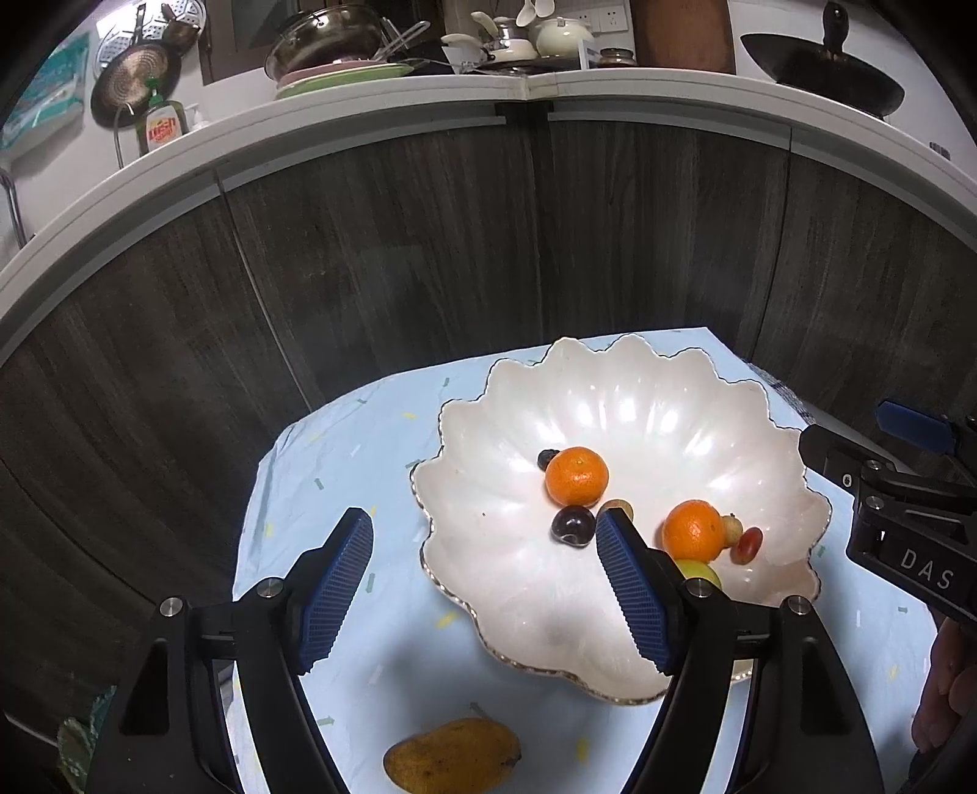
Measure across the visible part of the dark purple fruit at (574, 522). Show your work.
Physical span ≈ 2.7 cm
Edges: (567, 544), (580, 506)
Span in pixels = √((580 - 567)² + (544 - 506)²) = 40 px
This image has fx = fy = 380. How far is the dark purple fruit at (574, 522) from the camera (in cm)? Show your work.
Depth = focal length × physical span / span in pixels = 380 × 2.7 / 40 = 25.6 cm
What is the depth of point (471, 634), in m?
0.21
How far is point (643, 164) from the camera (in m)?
0.37
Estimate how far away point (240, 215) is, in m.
0.28
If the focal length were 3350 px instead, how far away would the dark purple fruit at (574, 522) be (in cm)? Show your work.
Depth = focal length × physical span / span in pixels = 3350 × 2.7 / 40 = 226.1 cm
